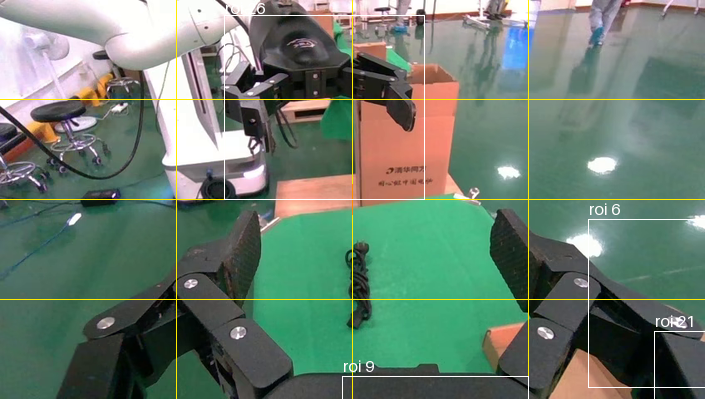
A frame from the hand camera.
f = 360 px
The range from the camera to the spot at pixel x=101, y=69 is 4.0 m.
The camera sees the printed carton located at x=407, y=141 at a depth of 1.5 m.
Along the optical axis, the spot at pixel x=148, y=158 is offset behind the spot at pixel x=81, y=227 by 0.7 m.
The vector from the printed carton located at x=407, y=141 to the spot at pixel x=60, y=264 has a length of 1.8 m.
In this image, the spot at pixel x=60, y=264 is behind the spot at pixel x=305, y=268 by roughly 1.0 m.
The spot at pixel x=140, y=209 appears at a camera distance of 2.1 m.
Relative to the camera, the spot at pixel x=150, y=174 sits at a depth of 2.5 m.
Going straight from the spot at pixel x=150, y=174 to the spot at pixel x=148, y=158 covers 0.3 m.
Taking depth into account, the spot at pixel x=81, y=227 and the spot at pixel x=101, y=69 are 2.9 m apart.
